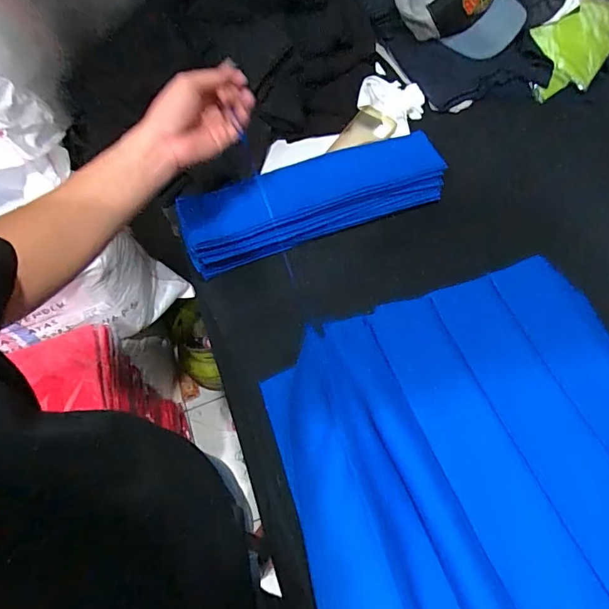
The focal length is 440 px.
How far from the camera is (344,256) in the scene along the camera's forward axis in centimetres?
113.0

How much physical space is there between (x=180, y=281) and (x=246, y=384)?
0.369 metres

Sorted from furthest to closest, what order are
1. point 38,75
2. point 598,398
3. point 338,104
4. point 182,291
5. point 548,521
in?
point 182,291 > point 38,75 > point 338,104 > point 598,398 > point 548,521

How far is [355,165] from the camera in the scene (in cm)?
71.3

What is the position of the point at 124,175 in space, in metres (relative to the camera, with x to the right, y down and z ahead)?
(-0.196, -0.142, 0.484)

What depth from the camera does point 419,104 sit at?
0.837 meters

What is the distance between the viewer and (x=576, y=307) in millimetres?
576

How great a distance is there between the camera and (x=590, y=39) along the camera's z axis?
81.2 centimetres

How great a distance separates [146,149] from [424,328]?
1.353 ft

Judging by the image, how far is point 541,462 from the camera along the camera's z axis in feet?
1.746

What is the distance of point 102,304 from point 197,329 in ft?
1.177

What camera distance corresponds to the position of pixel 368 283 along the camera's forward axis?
3.790 feet

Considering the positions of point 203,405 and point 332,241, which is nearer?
point 332,241

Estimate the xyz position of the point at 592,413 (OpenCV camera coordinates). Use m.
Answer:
(0.373, 0.140, 0.548)

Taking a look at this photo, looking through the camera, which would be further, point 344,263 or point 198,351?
point 198,351

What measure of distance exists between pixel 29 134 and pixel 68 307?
0.328 m

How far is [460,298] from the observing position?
605mm

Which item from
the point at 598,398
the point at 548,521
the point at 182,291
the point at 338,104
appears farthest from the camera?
the point at 182,291

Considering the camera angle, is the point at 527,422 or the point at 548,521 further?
the point at 527,422

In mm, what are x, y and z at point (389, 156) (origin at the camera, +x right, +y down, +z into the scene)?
(144, -250, 721)

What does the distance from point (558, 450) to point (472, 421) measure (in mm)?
108

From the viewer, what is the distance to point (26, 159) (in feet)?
2.555

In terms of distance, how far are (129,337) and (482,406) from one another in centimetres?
85.0
